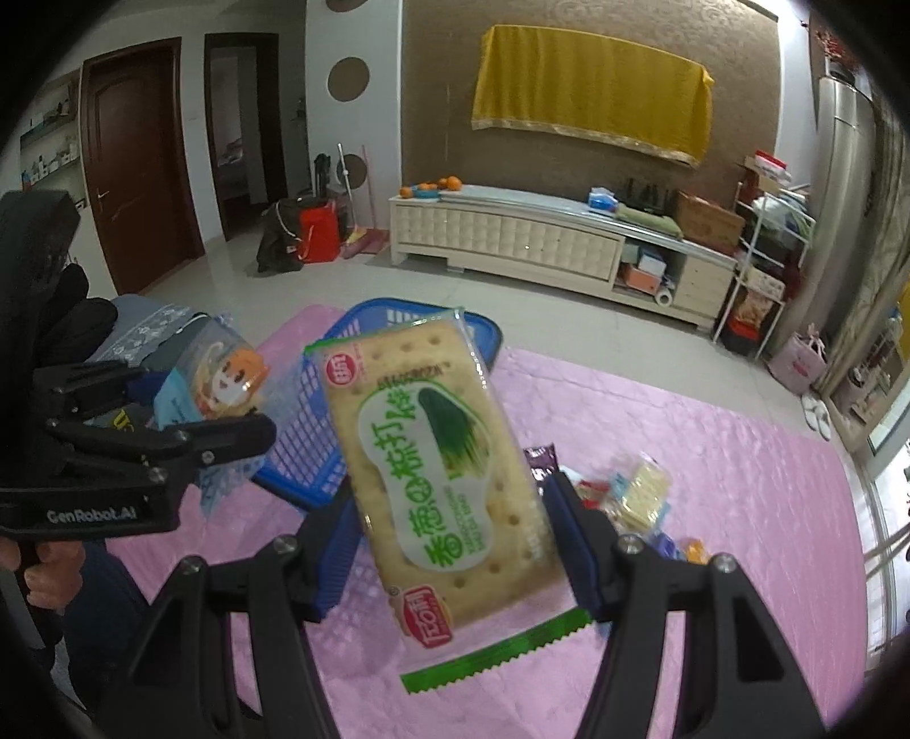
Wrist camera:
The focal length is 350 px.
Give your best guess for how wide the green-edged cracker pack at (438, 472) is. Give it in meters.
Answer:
0.05
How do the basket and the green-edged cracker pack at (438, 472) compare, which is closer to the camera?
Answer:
green-edged cracker pack
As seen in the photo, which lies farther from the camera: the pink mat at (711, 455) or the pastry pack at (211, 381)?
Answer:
pink mat
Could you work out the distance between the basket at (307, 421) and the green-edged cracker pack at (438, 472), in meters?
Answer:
0.28
